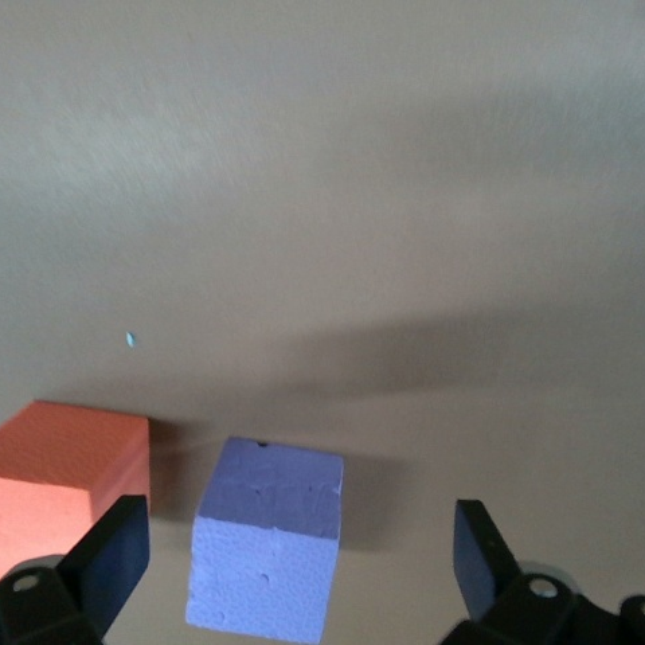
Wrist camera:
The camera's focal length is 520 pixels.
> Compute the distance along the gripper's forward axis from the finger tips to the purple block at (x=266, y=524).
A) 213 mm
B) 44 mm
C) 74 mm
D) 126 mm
B)
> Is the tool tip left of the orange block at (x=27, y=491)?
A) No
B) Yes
A)
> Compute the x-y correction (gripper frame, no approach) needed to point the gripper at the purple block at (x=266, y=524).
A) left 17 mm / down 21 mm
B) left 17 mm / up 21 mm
A)
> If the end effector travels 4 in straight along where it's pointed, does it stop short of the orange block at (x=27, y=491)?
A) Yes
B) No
B)
